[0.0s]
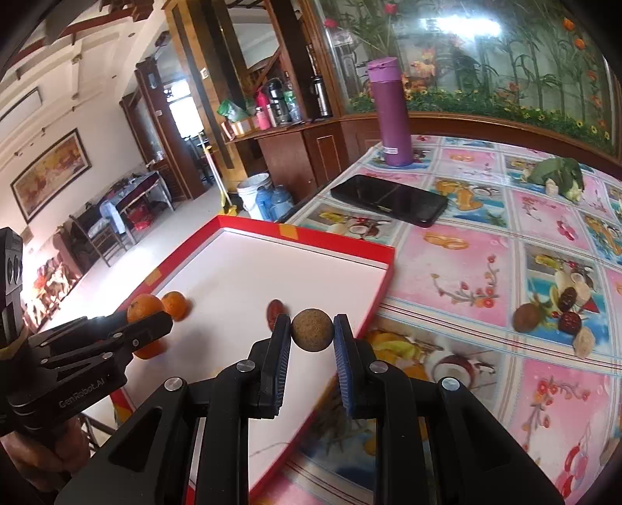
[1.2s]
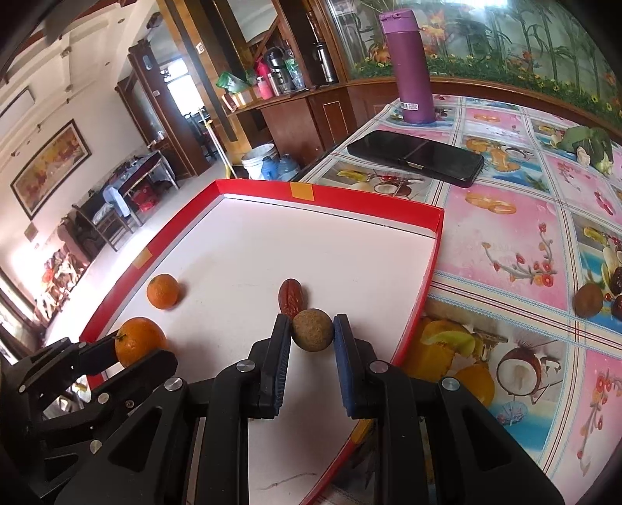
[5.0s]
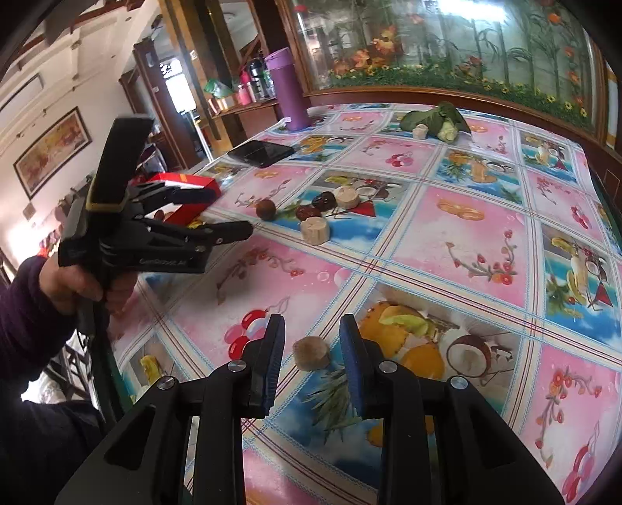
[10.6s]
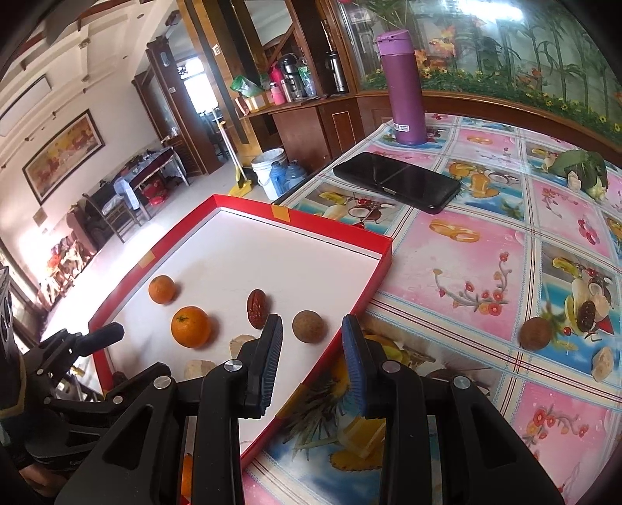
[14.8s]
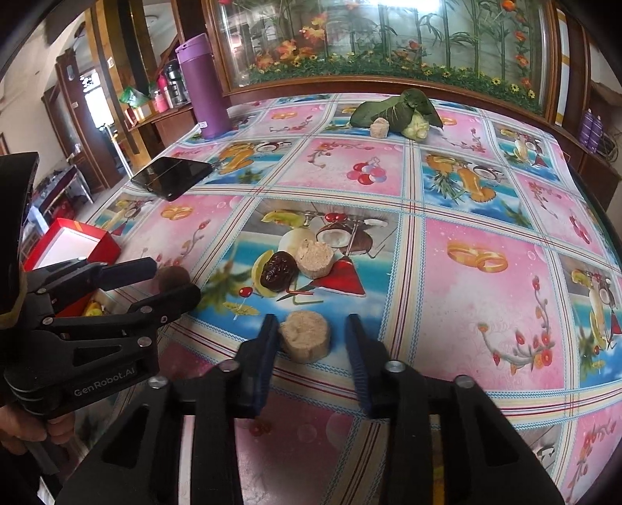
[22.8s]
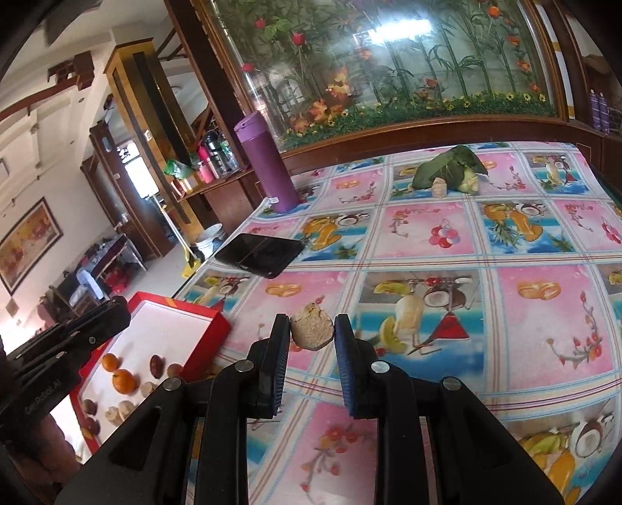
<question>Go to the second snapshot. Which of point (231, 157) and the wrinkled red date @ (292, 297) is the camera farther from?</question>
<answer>point (231, 157)</answer>
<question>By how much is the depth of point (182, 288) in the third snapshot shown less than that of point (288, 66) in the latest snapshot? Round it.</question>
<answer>32 inches</answer>
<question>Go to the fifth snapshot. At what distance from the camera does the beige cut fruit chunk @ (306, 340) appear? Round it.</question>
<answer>4 inches</answer>
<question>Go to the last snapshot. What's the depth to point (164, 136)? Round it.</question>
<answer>65 inches</answer>
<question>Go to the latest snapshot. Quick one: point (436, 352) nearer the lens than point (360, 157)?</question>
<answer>yes</answer>
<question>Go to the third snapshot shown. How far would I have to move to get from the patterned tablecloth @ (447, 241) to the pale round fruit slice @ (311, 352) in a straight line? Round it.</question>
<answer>6 inches</answer>
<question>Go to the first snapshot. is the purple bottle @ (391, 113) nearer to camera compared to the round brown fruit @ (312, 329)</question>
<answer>no</answer>
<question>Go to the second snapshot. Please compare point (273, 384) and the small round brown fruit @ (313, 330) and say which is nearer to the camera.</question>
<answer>point (273, 384)</answer>
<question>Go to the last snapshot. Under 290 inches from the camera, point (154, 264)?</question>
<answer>yes</answer>
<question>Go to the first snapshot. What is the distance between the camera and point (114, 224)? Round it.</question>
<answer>99 inches</answer>
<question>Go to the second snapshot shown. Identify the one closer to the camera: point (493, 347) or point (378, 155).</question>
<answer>point (493, 347)</answer>
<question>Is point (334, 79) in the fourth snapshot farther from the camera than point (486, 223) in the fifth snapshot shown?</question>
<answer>yes</answer>
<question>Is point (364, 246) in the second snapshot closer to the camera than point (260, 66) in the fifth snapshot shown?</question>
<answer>yes</answer>
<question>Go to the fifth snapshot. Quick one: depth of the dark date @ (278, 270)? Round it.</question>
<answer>6 inches</answer>
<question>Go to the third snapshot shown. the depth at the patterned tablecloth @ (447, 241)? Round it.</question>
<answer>7 inches</answer>
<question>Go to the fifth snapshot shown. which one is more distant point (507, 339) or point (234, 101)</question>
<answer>point (234, 101)</answer>
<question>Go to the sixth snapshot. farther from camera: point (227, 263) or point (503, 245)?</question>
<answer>point (227, 263)</answer>
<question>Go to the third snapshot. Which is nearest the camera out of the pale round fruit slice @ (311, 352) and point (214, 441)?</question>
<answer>point (214, 441)</answer>
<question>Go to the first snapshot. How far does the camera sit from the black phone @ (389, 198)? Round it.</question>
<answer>12 inches</answer>
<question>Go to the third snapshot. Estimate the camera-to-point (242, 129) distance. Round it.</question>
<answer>80 inches</answer>
